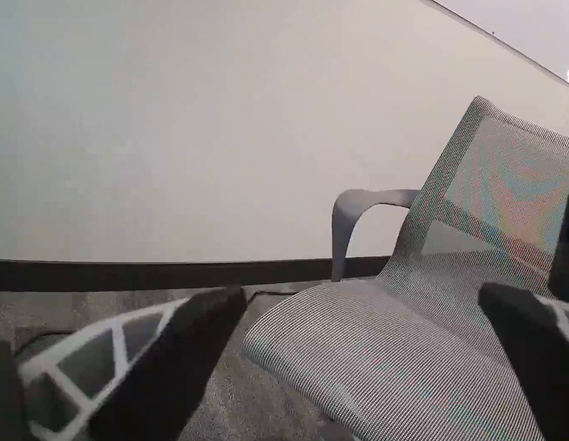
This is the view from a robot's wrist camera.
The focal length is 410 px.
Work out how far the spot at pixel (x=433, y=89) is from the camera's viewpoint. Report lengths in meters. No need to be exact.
1.59 m from the camera.

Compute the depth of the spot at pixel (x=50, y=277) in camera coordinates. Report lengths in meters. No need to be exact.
Estimated at 1.32 m.

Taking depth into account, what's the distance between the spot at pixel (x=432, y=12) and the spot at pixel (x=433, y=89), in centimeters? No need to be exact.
Around 31 cm.

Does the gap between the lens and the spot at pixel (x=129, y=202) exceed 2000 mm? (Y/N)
N.

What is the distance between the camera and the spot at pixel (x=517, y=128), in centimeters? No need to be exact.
That's 84 cm.

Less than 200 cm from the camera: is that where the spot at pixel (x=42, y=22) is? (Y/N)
Y.

